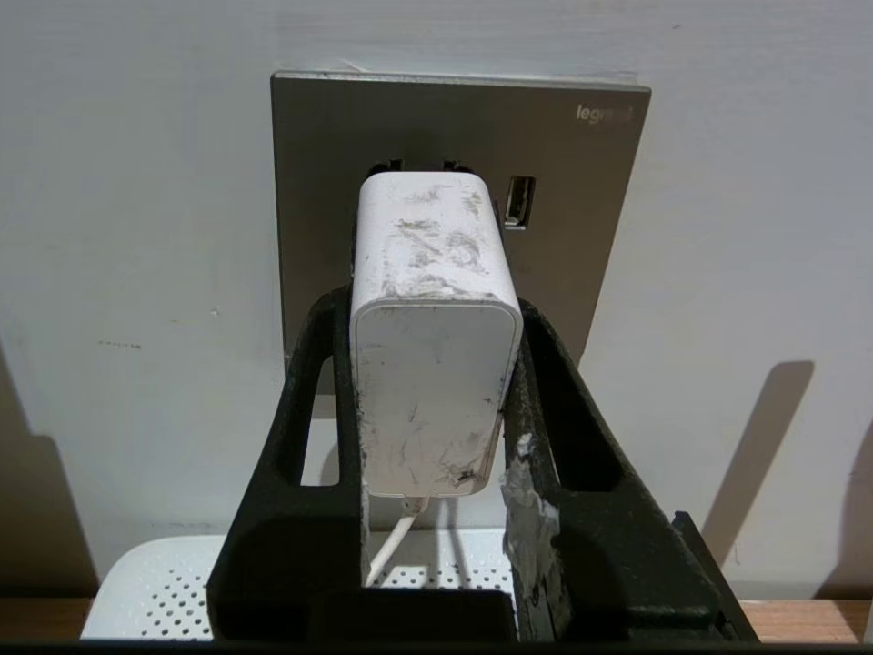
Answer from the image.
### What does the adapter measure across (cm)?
3.0 cm.

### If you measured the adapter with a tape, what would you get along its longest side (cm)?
7.0 cm.

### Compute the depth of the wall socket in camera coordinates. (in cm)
15.6 cm.

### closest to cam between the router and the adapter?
The adapter.

